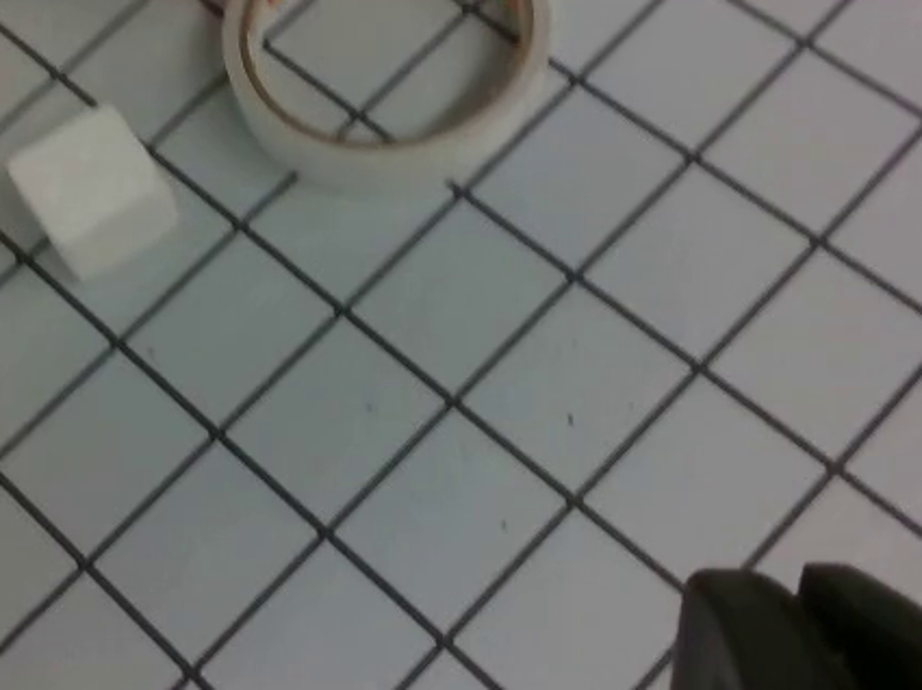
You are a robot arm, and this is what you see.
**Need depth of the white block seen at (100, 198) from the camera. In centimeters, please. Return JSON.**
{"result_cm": 35.2}

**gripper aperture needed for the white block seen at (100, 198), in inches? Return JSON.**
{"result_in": 1.4}

